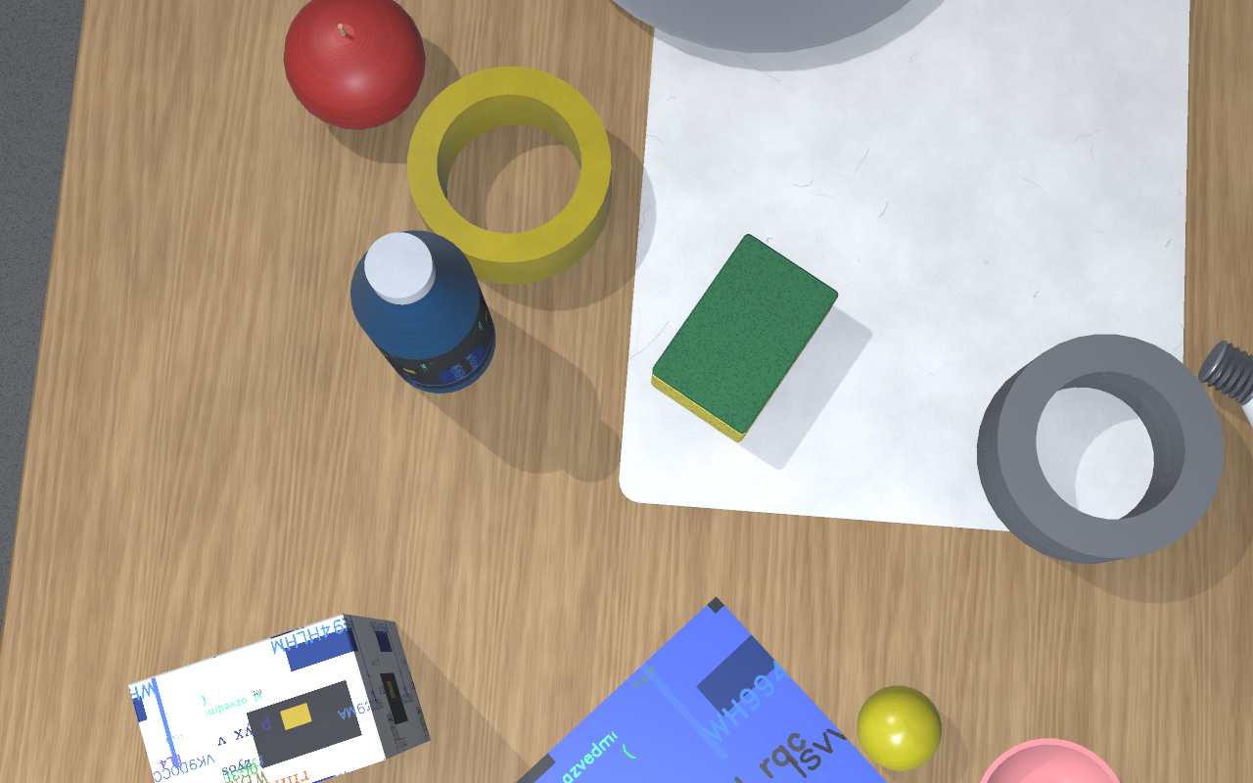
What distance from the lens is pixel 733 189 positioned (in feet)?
2.854

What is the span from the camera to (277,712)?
0.668m

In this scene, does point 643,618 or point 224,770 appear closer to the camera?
point 224,770

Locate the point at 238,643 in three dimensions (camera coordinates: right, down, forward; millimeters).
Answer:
(-205, 133, 829)

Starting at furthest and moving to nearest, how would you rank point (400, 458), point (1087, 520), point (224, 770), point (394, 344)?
point (400, 458) > point (1087, 520) > point (394, 344) > point (224, 770)

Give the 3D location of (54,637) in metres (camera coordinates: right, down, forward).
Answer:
(-0.302, 0.130, 0.829)

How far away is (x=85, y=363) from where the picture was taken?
85.4 centimetres

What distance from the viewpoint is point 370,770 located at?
818mm

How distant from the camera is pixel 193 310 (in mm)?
859

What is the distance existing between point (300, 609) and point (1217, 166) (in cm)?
55.8

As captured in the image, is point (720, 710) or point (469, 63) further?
point (469, 63)

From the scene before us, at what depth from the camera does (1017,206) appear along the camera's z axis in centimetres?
86.9

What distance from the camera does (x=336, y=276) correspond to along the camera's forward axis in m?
0.862

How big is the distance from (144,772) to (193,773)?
0.566ft

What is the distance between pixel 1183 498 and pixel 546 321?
0.344 meters

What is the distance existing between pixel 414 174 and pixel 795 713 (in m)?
0.344

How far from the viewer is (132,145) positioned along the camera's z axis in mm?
874
